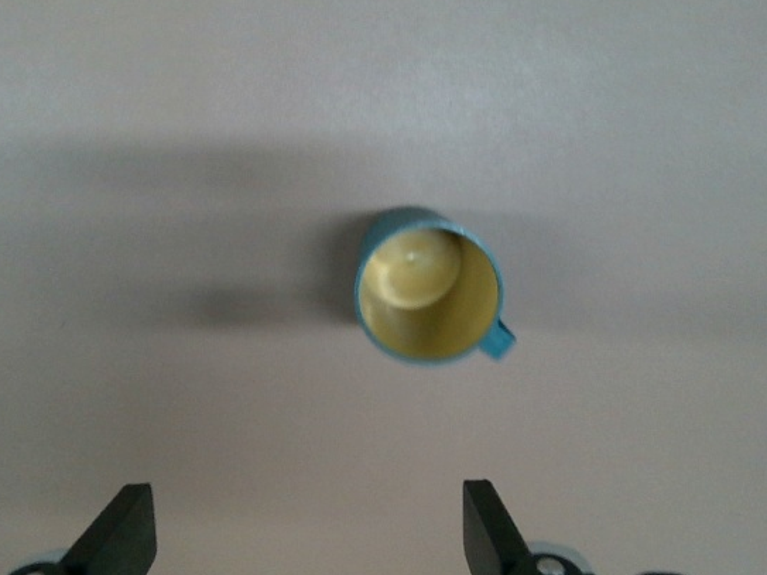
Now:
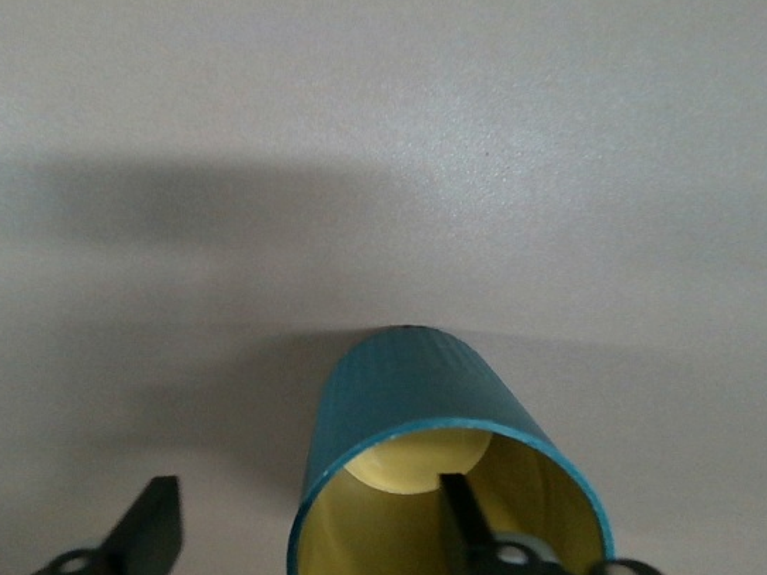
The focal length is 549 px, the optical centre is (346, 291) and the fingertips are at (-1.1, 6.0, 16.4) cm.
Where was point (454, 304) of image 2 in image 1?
[435, 192]
